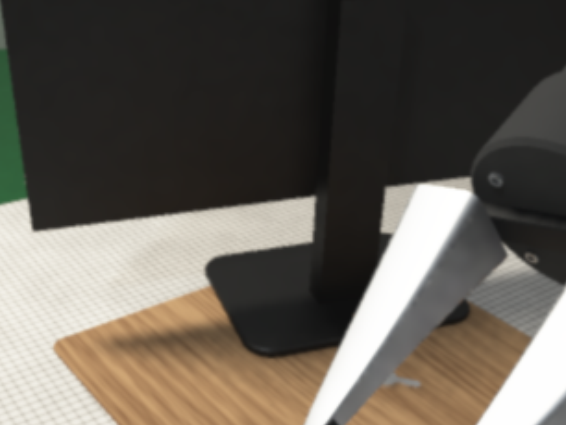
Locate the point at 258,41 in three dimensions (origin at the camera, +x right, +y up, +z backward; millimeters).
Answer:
(-19, 130, -631)

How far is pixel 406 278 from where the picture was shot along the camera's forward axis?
24.8cm

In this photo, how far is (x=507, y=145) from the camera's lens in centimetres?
23.5

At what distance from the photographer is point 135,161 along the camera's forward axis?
2.092ft

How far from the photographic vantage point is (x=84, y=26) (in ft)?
1.905

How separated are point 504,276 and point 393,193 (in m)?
0.210

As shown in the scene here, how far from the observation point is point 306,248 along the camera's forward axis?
82.6 centimetres

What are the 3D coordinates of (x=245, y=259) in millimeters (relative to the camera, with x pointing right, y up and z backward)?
(-38, -47, -800)

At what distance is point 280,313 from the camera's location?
2.351ft

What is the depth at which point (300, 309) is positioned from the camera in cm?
72.3

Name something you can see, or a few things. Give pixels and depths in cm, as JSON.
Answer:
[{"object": "monitor", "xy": [291, 24], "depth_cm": 63.5}]

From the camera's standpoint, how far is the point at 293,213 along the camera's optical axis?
3.026 ft
